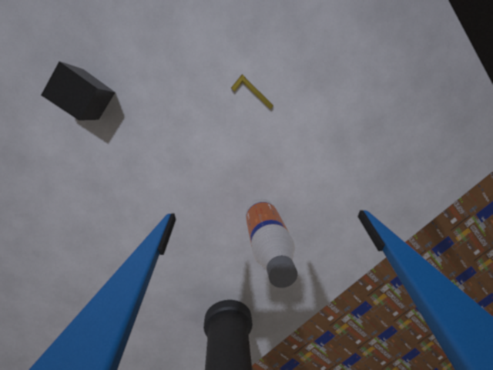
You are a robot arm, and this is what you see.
end effector to the bottle at (x=271, y=243) axial: 9 centimetres
the cube at (x=77, y=92) ahead of fingertips along the tool axis: 19 centimetres
the bottle at (x=271, y=243) sideways distance from gripper: right: 2 centimetres
end effector to the hex key at (x=252, y=89) axial: 25 centimetres
